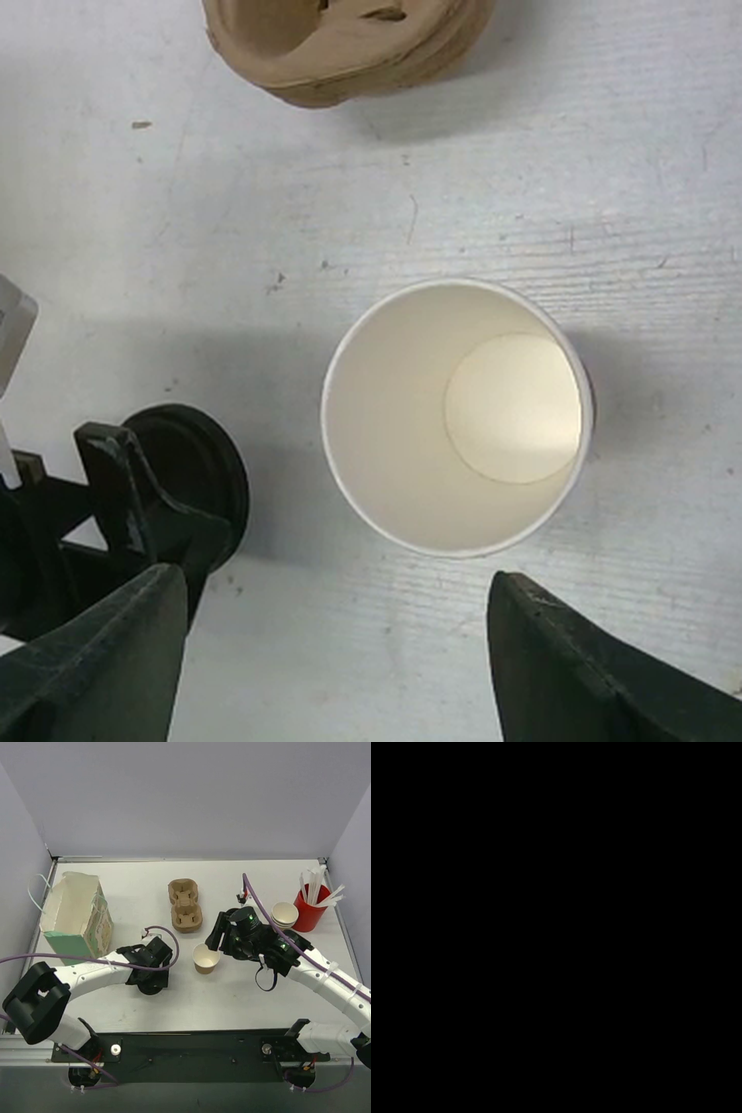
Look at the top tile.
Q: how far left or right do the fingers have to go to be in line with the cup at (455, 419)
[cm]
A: 4.9 centimetres right
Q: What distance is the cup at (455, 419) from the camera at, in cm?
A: 34.5 centimetres
